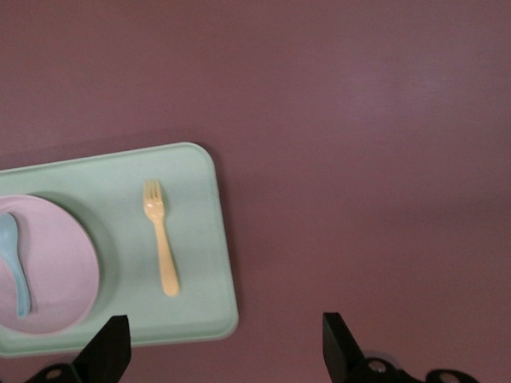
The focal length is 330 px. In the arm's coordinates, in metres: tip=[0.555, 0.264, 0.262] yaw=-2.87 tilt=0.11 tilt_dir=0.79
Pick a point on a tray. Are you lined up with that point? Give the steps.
Tray: at (97, 188)
Spot straight below the gripper: (257, 212)
Error right in the image ≈ -0.207 m
Error up in the image ≈ 0.033 m
Image right, in the arm's axes = (cos(yaw), sin(yaw)) = (cos(-2.87), sin(-2.87)) = (-0.963, -0.268)
Image up, in the arm's axes = (-sin(yaw), cos(yaw)) = (0.268, -0.963)
Move = error right × image right + error up × image up = -0.207 × (-0.963, -0.268) + 0.033 × (0.268, -0.963) = (0.208, 0.024) m
Target = tip + move = (0.555, 0.264) + (0.208, 0.024) = (0.763, 0.288) m
Length of the move = √(0.208² + 0.024²) = 0.209 m
Lined up (within 0.02 m)? 0.209 ≥ 0.02, so no
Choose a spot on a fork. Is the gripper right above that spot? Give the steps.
Fork: at (154, 209)
Spot straight below the gripper: (257, 212)
Error right in the image ≈ -0.129 m
Error up in the image ≈ 0.006 m
Image right, in the arm's axes = (cos(yaw), sin(yaw)) = (cos(-2.87), sin(-2.87)) = (-0.963, -0.268)
Image up, in the arm's axes = (-sin(yaw), cos(yaw)) = (0.268, -0.963)
Move = error right × image right + error up × image up = -0.129 × (-0.963, -0.268) + 0.006 × (0.268, -0.963) = (0.126, 0.029) m
Target = tip + move = (0.555, 0.264) + (0.126, 0.029) = (0.681, 0.293) m
Length of the move = √(0.126² + 0.029²) = 0.129 m
Lined up (within 0.02 m)? 0.129 ≥ 0.02, so no
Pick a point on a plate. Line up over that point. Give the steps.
Plate: at (57, 256)
Spot straight below the gripper: (257, 212)
Error right in the image ≈ -0.269 m
Error up in the image ≈ -0.059 m
Image right, in the arm's axes = (cos(yaw), sin(yaw)) = (cos(-2.87), sin(-2.87)) = (-0.963, -0.268)
Image up, in the arm's axes = (-sin(yaw), cos(yaw)) = (0.268, -0.963)
Move = error right × image right + error up × image up = -0.269 × (-0.963, -0.268) + (-0.059) × (0.268, -0.963) = (0.243, 0.129) m
Target = tip + move = (0.555, 0.264) + (0.243, 0.129) = (0.798, 0.393) m
Length of the move = √(0.243² + 0.129²) = 0.275 m
Lined up already (within 0.02 m)? 0.275 ≥ 0.02, so no
